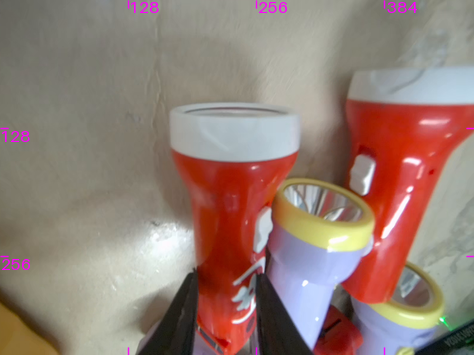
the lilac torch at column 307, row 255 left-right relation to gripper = right
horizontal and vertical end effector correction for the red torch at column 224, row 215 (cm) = left: 0.2 and up: 4.2
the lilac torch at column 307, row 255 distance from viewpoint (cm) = 8.4
